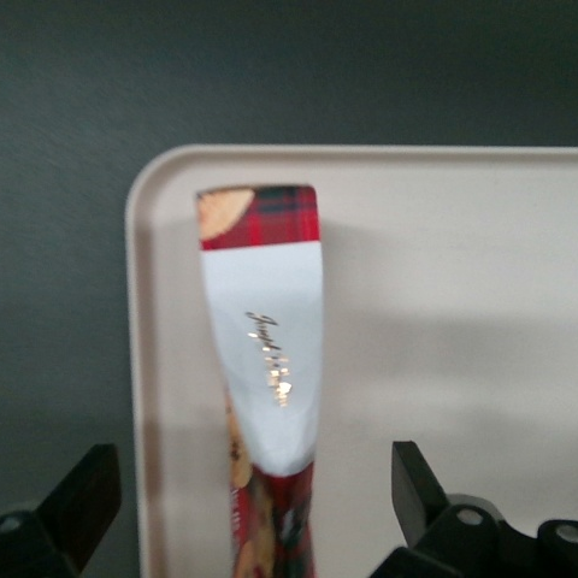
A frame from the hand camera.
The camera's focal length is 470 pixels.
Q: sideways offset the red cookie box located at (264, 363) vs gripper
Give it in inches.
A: My estimate is 0.2 in right.
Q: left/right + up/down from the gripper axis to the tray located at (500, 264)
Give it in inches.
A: It's 4.8 in right and 2.2 in up.
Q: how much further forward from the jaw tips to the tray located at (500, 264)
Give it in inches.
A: 3.4 in ahead.
